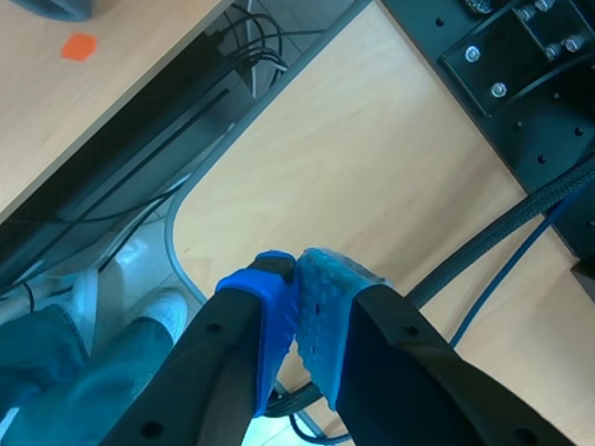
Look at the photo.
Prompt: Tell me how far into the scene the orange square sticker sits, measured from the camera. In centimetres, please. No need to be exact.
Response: roughly 40cm

